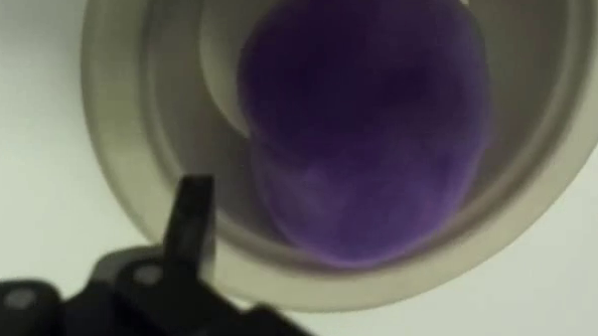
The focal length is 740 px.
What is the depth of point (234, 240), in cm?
21.0
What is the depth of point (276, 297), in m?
0.217
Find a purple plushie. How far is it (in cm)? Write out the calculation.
Location: (364, 64)
Opposite edges: (251, 138), (488, 92)
Size in the image = √((488 - 251)² + (138 - 92)²) = 241 px
Real size ≈ 6.1 cm
Distance = focal length × real size / size in the image = 740 × 6.1 / 241 = 18.7 cm
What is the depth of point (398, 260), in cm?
22.7
